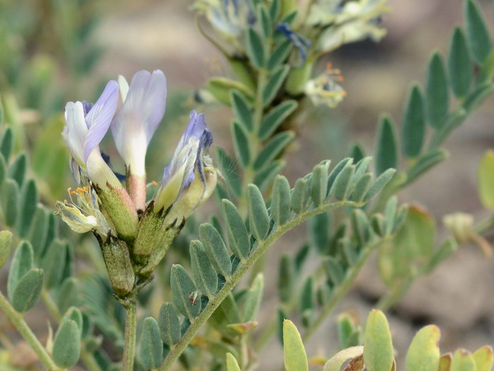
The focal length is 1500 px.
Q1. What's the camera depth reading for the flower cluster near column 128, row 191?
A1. 0.207 metres

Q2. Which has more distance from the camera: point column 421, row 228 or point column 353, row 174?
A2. point column 421, row 228

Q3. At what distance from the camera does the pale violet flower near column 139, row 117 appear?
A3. 0.206 metres

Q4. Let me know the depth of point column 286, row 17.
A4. 0.225 metres

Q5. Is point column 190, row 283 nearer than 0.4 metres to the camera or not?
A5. yes

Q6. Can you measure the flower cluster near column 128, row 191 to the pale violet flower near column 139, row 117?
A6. 0.010 metres

